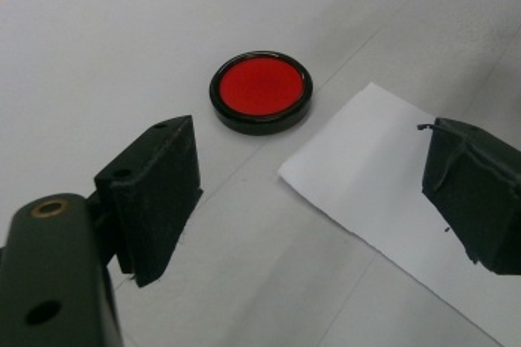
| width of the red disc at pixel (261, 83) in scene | 0.055 m |
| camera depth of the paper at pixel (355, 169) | 0.195 m |
